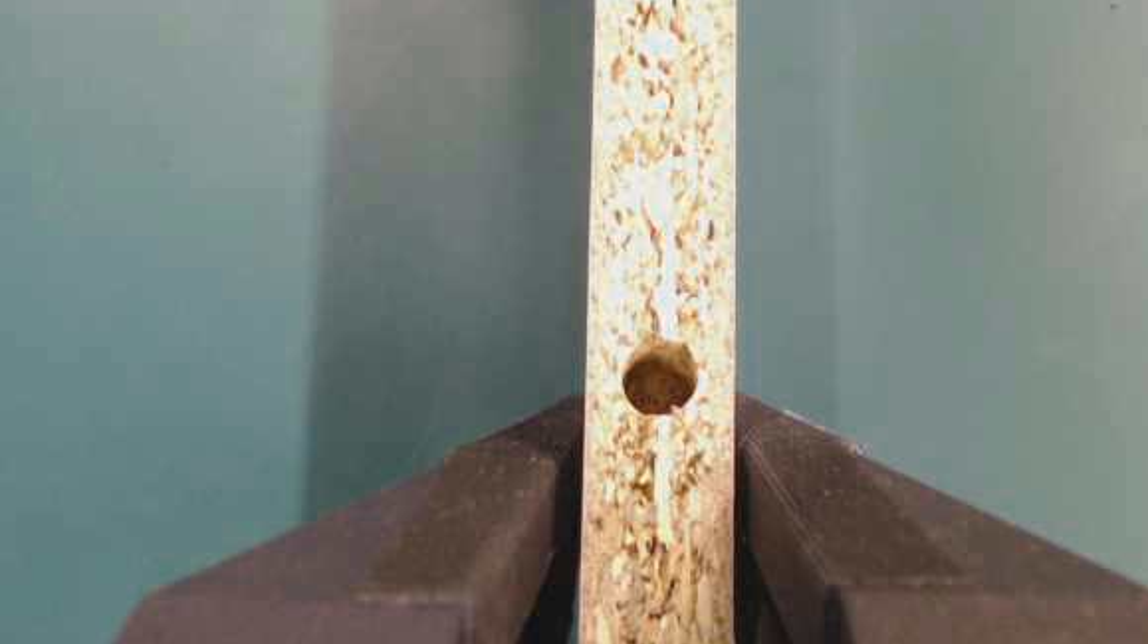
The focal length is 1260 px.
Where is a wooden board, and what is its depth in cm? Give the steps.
Location: (659, 478)
Opposite edges: (587, 318), (734, 319)
Size in pixels = sqrt((734 - 587)^2 + (319 - 318)^2) = 147 px
Real size: about 1.8 cm
Depth = focal length * real size / size in pixels = 1260 * 1.8 / 147 = 15.4 cm
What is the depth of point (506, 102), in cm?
18.7
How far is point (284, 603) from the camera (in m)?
0.083
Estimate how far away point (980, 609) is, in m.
0.082
